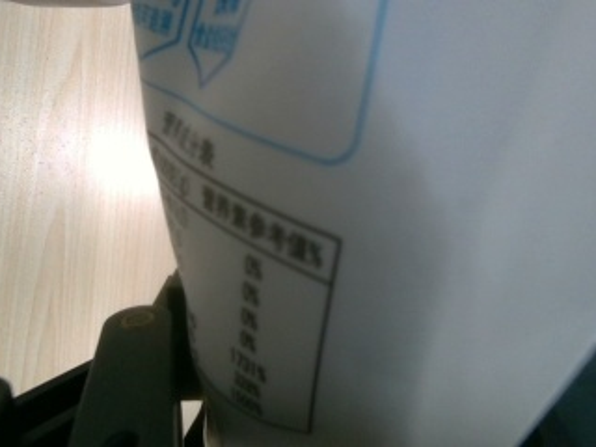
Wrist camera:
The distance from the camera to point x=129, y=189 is 27.3 cm.
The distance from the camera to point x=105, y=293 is 26.0 cm.
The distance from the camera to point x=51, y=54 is 18.0 cm.
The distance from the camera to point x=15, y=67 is 16.0 cm.
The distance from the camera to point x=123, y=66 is 24.4 cm.
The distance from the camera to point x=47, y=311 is 20.2 cm.
